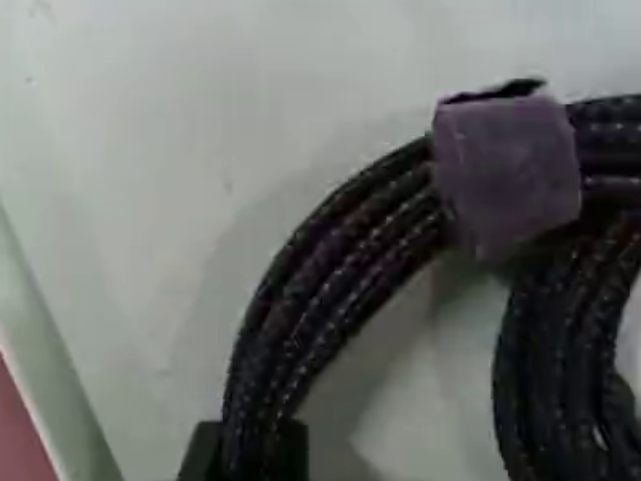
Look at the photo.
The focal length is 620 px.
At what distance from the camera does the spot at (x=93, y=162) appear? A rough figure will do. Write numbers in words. one hundred forty-six millimetres
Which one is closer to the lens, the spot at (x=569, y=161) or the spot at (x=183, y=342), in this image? the spot at (x=569, y=161)
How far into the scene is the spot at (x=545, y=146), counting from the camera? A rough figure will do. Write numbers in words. one hundred nineteen millimetres
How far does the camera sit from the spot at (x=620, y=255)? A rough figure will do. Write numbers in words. one hundred thirty-four millimetres
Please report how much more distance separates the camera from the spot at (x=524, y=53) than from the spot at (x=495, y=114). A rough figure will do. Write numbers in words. twenty-six millimetres
